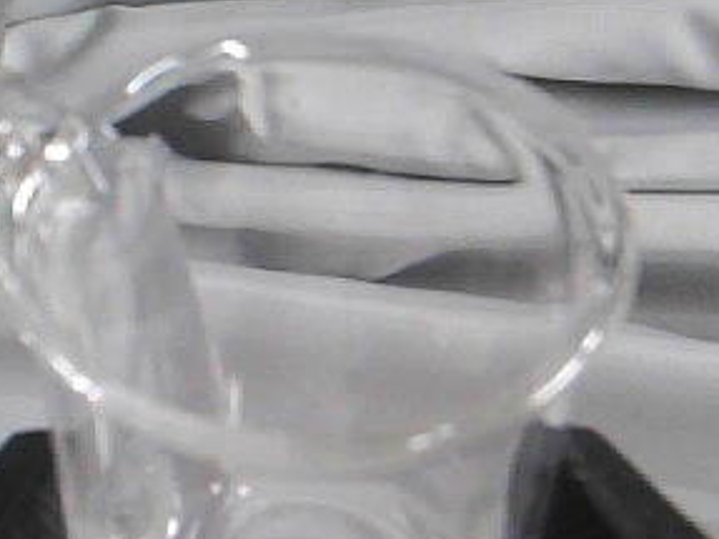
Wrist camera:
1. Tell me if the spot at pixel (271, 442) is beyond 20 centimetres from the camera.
no
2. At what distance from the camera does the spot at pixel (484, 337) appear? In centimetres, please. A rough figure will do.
approx. 15 centimetres
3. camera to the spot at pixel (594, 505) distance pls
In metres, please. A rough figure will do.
approx. 0.10 metres
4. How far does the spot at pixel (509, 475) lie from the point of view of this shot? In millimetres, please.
approx. 104 millimetres
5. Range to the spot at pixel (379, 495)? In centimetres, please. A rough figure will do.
approx. 10 centimetres
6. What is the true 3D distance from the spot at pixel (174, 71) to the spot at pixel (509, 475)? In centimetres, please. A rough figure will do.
approx. 10 centimetres
